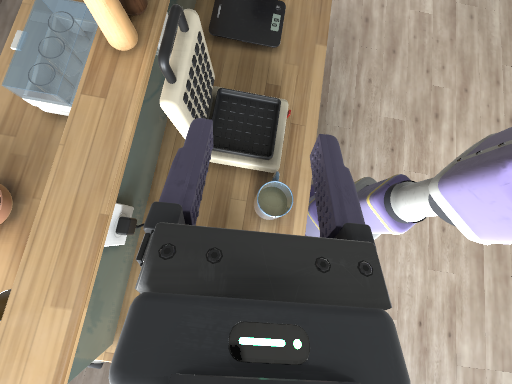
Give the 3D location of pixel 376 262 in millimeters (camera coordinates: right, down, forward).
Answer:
(36, 21, 71)

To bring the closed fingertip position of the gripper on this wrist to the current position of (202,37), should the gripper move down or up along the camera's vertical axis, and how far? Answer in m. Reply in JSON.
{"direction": "up", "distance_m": 0.271}

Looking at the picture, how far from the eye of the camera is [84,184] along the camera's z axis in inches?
15.70

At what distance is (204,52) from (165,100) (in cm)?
17.4

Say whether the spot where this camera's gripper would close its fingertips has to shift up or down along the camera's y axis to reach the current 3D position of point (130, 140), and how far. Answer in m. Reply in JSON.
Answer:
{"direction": "up", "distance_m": 0.066}

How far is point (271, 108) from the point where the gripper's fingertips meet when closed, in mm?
541

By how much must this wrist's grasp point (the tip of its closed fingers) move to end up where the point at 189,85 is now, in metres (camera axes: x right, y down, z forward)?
(-0.123, -0.160, 0.289)

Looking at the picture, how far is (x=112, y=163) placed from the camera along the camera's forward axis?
16.09 inches

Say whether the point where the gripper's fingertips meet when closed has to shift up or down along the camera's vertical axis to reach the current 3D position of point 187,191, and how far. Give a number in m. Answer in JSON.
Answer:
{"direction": "down", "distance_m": 0.029}

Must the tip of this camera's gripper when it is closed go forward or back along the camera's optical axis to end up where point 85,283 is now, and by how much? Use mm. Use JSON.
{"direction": "forward", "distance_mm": 246}

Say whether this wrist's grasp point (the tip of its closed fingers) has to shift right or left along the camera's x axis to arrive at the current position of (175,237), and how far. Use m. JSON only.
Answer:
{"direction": "left", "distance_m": 0.028}

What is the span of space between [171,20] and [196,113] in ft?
0.539

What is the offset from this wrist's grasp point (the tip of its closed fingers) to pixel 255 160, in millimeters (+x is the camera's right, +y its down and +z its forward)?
(-6, -53, 482)

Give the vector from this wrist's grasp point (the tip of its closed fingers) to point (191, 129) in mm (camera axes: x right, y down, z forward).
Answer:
(-35, -1, -16)

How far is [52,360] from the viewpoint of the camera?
13.83 inches

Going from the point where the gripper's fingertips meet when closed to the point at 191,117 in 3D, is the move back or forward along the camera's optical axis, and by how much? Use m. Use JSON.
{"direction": "forward", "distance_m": 0.334}

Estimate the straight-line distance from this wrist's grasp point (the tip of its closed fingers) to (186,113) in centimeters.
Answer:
35.3

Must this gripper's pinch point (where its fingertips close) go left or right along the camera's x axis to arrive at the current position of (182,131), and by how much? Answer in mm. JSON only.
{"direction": "left", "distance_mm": 151}

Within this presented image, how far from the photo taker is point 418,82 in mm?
1812

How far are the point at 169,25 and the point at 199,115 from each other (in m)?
0.178
